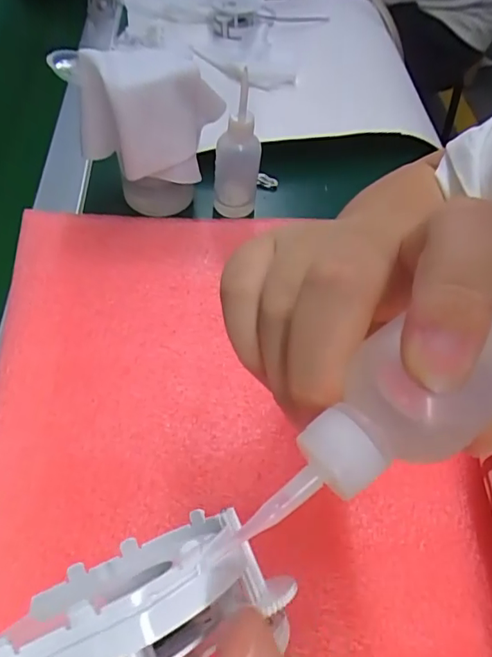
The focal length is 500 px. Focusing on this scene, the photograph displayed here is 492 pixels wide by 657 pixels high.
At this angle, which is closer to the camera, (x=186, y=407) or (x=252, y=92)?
(x=186, y=407)

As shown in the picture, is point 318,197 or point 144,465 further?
point 318,197

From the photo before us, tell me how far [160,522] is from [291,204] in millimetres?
306

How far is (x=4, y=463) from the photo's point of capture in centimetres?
28.5

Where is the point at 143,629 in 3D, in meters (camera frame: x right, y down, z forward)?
(-0.022, 0.064, 0.106)

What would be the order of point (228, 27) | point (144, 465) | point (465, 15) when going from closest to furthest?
point (144, 465)
point (228, 27)
point (465, 15)

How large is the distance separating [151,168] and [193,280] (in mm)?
90

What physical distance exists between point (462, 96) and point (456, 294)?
1.492 metres

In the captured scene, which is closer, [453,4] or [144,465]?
[144,465]

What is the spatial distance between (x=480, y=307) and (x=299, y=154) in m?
0.381

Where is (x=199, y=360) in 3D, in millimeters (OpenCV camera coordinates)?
(-31, 22, 337)

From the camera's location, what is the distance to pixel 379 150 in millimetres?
460

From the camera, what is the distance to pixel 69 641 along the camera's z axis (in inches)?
4.13

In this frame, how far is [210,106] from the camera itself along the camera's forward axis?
0.388 metres

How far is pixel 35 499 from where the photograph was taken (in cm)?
27.4

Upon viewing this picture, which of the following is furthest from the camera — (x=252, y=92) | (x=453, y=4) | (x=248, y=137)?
(x=453, y=4)

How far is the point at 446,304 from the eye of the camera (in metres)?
0.108

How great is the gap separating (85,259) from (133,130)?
0.325 ft

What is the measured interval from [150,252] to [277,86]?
254mm

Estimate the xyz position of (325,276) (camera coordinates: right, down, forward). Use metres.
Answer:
(0.019, -0.013, 0.122)

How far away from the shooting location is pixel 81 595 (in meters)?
0.156

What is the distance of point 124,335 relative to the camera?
0.343 m

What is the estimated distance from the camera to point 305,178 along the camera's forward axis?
1.526 feet
